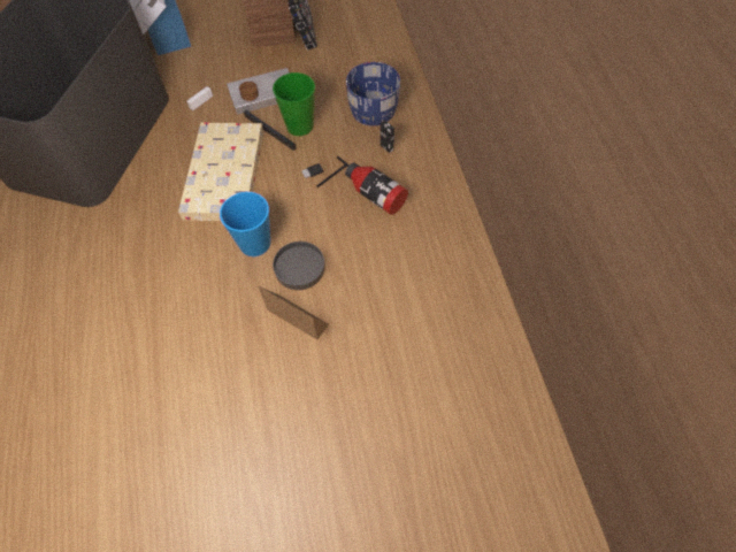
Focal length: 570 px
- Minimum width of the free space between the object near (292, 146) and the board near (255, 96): 0.8 cm
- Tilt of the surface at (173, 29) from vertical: 0°
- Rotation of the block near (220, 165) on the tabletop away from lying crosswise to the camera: 88°
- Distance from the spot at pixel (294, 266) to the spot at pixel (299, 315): 14.0 cm
